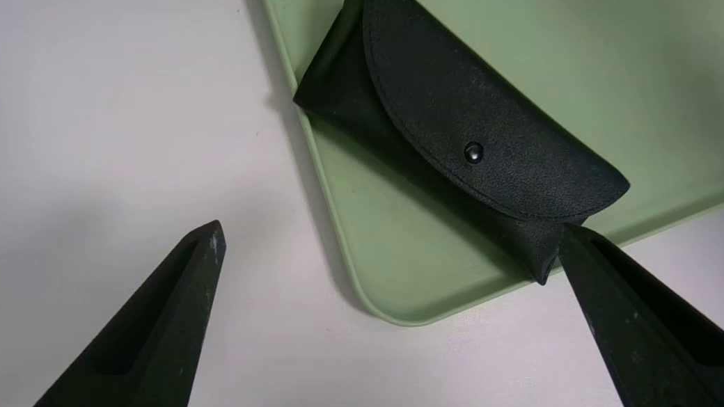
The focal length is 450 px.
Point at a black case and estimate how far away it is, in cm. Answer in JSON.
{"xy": [399, 85], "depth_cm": 20.0}
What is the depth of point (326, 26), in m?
0.232
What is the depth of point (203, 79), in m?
0.220
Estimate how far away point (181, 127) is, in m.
0.217
